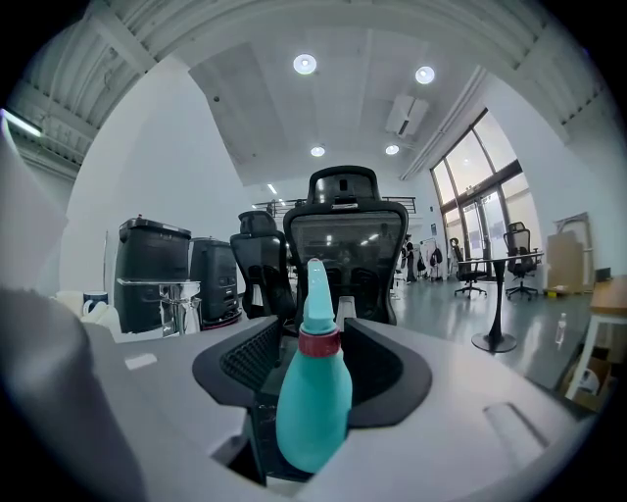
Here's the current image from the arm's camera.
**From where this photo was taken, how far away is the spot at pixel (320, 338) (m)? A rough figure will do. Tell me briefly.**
The depth of the spot at pixel (320, 338) is 0.1 m.

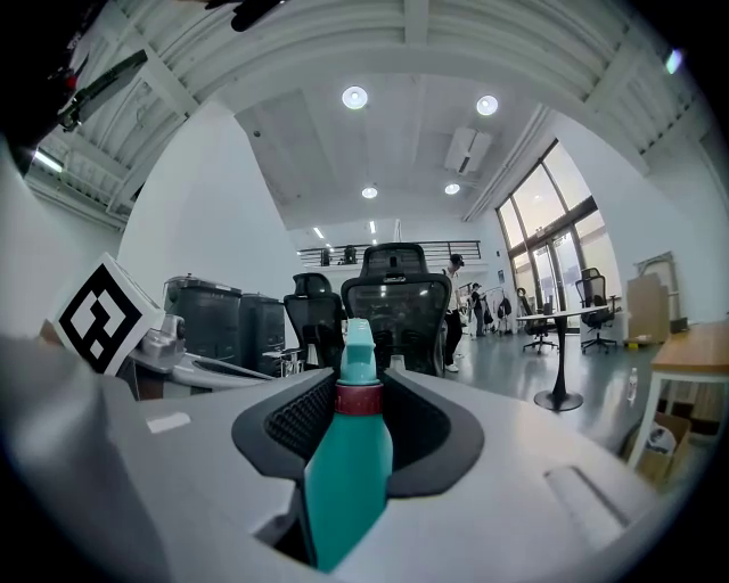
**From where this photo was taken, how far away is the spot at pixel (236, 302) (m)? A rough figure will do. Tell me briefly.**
The depth of the spot at pixel (236, 302) is 1.2 m.

